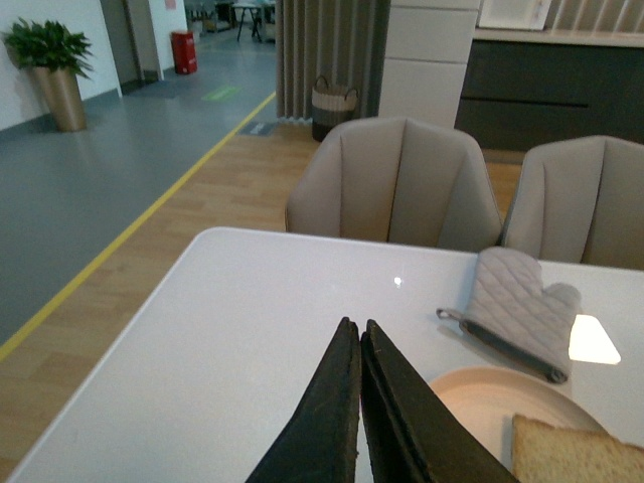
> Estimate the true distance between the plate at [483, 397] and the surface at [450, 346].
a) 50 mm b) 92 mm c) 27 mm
b) 92 mm
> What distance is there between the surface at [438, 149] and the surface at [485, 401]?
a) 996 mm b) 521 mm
b) 521 mm
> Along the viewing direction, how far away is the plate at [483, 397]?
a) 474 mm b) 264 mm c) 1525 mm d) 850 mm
a) 474 mm
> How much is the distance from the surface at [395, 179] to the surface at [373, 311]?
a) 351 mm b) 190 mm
a) 351 mm
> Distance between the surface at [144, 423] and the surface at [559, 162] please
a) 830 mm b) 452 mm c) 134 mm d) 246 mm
a) 830 mm
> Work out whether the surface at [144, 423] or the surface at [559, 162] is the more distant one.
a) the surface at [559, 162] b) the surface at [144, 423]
a) the surface at [559, 162]
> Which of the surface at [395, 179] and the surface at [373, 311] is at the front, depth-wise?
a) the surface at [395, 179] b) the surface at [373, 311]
b) the surface at [373, 311]
